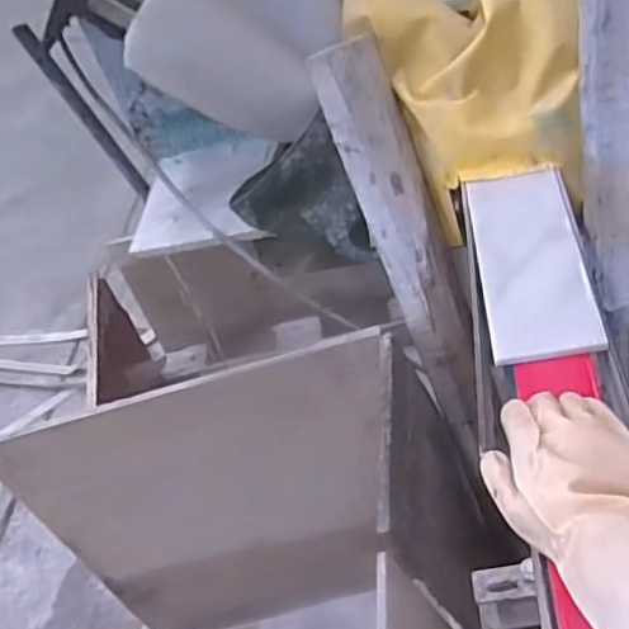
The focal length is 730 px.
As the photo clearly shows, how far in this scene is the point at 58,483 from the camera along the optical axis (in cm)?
108.2

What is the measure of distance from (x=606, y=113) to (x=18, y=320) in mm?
1816

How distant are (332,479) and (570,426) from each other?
2.114 ft

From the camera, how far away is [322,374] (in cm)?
97.6

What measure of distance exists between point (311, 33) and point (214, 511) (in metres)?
0.70

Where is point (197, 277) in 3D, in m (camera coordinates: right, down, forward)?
(-0.254, -0.073, 1.740)

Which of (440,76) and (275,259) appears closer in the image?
(440,76)

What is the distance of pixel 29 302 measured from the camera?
2.22m

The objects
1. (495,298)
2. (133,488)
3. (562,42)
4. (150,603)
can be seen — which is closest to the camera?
(495,298)

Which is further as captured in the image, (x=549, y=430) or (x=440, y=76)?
(x=440, y=76)

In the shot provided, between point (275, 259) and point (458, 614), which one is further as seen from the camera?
point (275, 259)

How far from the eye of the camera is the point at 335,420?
104.0cm

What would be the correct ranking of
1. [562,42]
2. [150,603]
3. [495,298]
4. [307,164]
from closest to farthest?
[495,298]
[562,42]
[307,164]
[150,603]

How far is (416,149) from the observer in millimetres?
925

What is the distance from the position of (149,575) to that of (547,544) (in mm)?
933

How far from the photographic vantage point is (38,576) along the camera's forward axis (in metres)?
1.56

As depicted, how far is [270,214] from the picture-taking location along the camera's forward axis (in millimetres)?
988

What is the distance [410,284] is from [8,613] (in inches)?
44.62

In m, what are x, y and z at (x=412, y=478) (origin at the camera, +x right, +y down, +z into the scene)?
(0.120, 0.202, 0.871)

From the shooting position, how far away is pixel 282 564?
1.23m

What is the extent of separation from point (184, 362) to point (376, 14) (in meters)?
1.15

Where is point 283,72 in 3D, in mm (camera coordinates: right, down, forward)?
(-29, -270, 909)

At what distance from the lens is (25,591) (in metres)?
1.54
